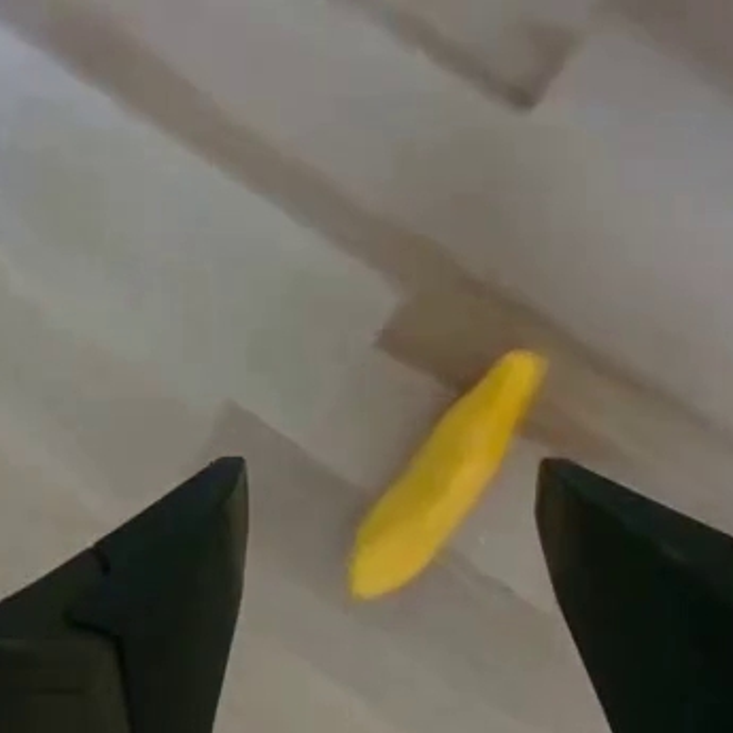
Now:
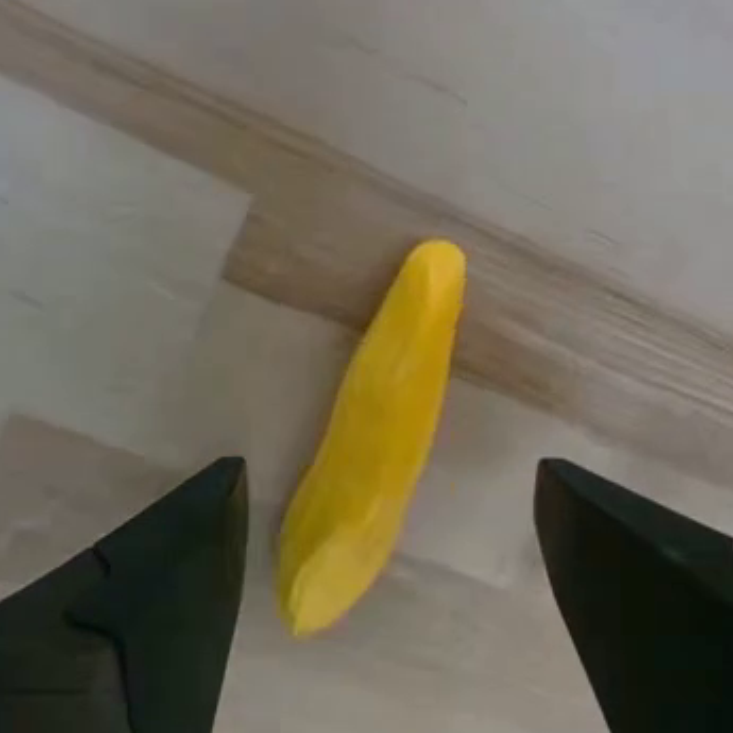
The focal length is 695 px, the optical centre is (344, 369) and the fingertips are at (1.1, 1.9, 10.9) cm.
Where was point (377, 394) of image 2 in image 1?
[463, 439]
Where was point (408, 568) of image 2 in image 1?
[474, 580]
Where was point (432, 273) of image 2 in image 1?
[515, 370]
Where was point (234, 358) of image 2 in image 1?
[373, 398]
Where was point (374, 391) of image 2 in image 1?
[462, 437]
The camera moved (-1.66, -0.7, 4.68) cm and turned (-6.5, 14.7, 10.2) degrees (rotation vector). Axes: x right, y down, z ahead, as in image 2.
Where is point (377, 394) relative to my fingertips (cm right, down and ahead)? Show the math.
In image 1: (463, 439)
Lens distortion: small
Without the rotation = (463, 439) rotated by (6.5, -14.7, -10.2) degrees = (287, 354)
Disparity in x = 287 - 377 = -90 px
Pixels from centre = 287 - 344 = -57 px
Depth = (focal length × move right - pixels from centre × move ahead) / disparity = (695 × (-1.66) - (-57) × 4.68) / (-90) = (-1153.7 - (-266.76)) / (-90) = -886.94 / (-90) = 9.9 cm
Right of the camera = (x - centre x) × depth / focal length = (377 - 344) × 9.9 / 695 = 0.5 cm
Down from the camera = (y - centre y) × depth / focal length = (394 - 369) × 9.9 / 695 = 0.4 cm
Offset = (right, down, depth) - fingertips = (0.5, 0.4, 9.9) - (1.1, 1.9, 10.9) = (-0.6, -1.5, -1.0) cm
If I closed now, would that point be between the fingertips? maybe
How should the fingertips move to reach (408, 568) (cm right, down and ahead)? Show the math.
In image 1: (474, 580)
Lens distortion: small
Without the rotation = (474, 580) rotated by (6.5, -14.7, -10.2) degrees = (321, 484)
Disparity in x = 321 - 408 = -87 px
Pixels from centre = 321 - 344 = -23 px
Depth = (focal length × move right - pixels from centre × move ahead) / disparity = (695 × (-1.66) - (-23) × 4.68) / (-87) = (-1153.7 - (-107.64)) / (-87) = -1046.06 / (-87) = 12.0 cm
Right of the camera = (x - centre x) × depth / focal length = (408 - 344) × 12.0 / 695 = 1.1 cm
Down from the camera = (y - centre y) × depth / focal length = (568 - 369) × 12.0 / 695 = 3.4 cm
Offset = (right, down, depth) - fingertips = (1.1, 3.4, 12.0) - (1.1, 1.9, 10.9) = (0.0, 1.5, 1.1) cm
If I closed now, would that point be between the fingertips? no
